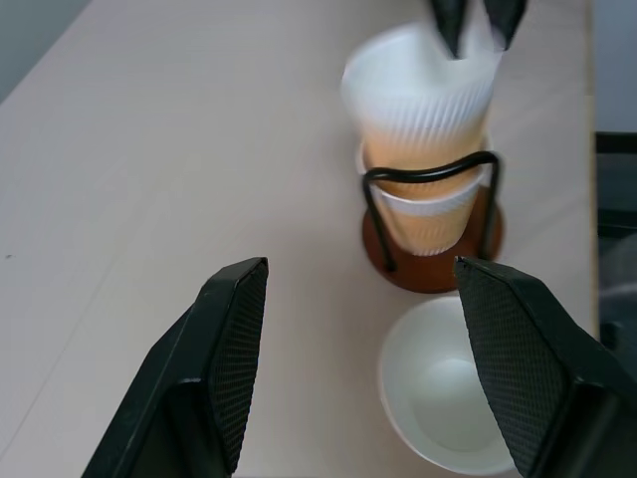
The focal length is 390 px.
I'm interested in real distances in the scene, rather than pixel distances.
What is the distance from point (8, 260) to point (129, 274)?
0.536 feet

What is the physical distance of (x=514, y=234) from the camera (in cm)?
28.3

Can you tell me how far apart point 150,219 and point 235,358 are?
0.351 metres

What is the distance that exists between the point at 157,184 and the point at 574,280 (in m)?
0.378

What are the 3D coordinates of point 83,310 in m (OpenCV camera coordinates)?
(-0.218, 0.065, 0.359)

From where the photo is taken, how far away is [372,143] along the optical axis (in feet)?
0.700

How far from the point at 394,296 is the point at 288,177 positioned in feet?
0.500

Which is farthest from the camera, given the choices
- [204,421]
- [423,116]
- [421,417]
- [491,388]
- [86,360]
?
[86,360]

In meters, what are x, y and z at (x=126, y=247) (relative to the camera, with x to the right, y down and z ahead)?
(-0.186, 0.007, 0.378)

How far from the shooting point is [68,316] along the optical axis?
361 mm

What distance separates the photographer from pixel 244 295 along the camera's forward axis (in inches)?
3.16

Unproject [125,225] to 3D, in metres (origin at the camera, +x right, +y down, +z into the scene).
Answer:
(-0.193, -0.015, 0.392)

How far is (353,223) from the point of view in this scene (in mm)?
324

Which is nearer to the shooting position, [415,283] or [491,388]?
[491,388]

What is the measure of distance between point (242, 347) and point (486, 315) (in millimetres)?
52

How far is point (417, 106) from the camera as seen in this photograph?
0.173 meters

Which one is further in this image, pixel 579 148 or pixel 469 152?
pixel 579 148

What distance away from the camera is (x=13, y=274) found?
0.403m

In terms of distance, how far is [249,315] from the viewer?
0.274 feet

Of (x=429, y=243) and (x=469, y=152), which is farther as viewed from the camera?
(x=429, y=243)

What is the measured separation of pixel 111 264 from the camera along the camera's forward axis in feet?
1.228

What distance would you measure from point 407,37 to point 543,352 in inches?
6.68

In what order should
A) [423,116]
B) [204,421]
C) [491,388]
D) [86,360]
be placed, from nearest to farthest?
1. [204,421]
2. [491,388]
3. [423,116]
4. [86,360]
